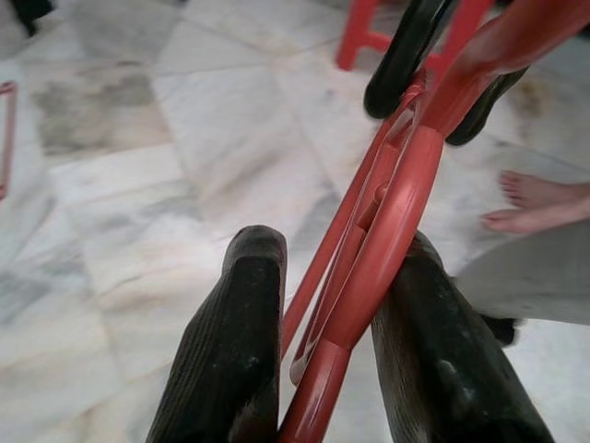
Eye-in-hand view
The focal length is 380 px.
Pixel (287, 150) has a depth from the camera of 0.955 meters.
Looking through the camera, pixel (159, 257) is about 0.864 meters away.
Pixel (151, 64) is at a depth of 1.064 meters.
